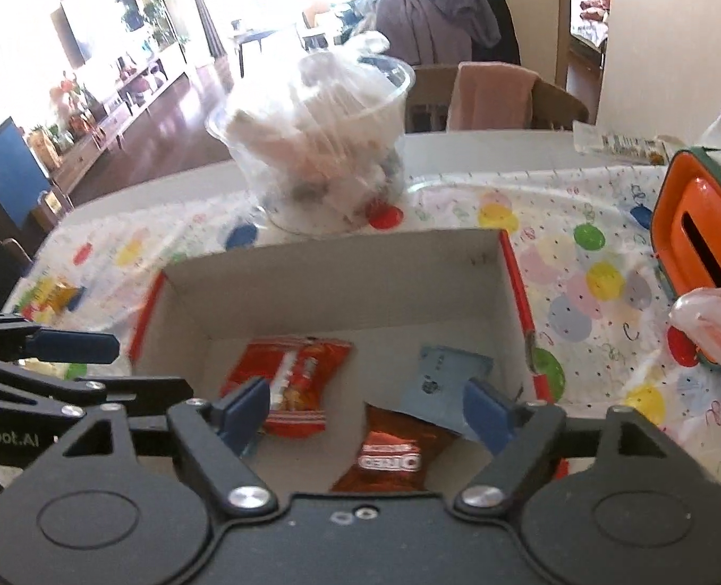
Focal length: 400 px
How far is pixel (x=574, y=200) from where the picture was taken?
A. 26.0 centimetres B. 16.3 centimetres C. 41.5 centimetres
C. 41.5 centimetres
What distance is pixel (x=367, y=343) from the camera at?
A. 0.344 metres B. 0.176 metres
A. 0.344 metres
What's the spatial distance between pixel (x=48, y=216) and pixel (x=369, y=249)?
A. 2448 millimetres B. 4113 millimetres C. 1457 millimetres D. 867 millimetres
A. 2448 millimetres
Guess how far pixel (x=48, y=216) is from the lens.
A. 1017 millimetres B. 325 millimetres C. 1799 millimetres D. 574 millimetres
C. 1799 millimetres
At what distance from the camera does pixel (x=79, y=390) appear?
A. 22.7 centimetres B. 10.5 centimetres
B. 10.5 centimetres
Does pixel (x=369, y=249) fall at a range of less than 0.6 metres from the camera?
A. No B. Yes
B. Yes
